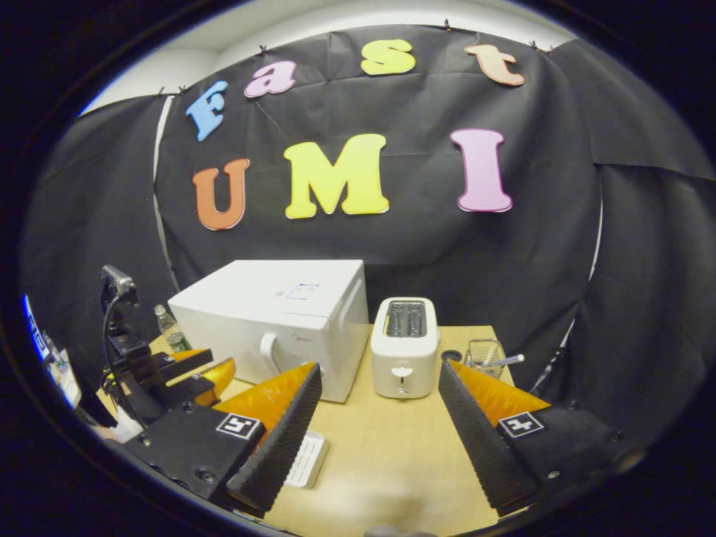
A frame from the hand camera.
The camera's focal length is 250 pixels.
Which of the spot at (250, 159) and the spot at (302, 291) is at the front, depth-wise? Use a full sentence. Between the spot at (250, 159) and the spot at (302, 291), the one that comes first in depth is the spot at (302, 291).
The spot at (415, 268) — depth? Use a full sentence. The estimated depth of the spot at (415, 268) from the camera is 75.0 cm.
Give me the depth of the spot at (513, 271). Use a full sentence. In camera coordinates, the spot at (513, 271) has a depth of 66.3 cm.
